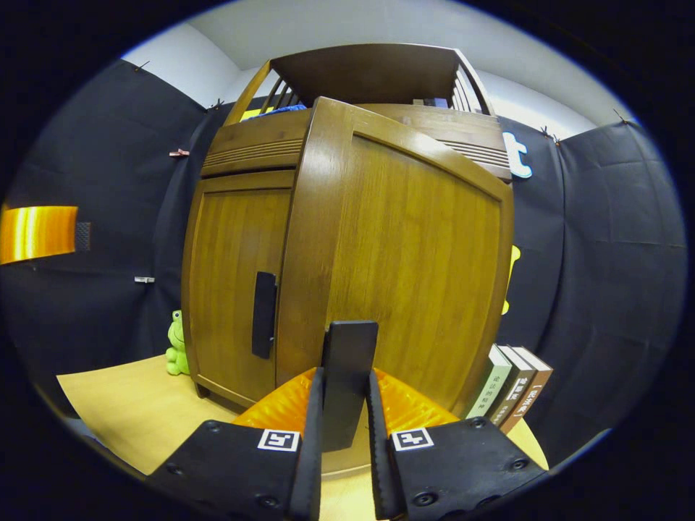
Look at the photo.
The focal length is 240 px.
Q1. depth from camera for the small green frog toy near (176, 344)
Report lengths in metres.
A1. approx. 0.485 m

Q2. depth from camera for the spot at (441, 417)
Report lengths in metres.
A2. approx. 0.070 m

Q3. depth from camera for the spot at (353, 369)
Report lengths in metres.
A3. approx. 0.121 m

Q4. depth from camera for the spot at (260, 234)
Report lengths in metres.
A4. approx. 0.349 m

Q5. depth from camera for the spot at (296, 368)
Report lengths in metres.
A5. approx. 0.141 m

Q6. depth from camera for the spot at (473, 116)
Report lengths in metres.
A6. approx. 0.267 m

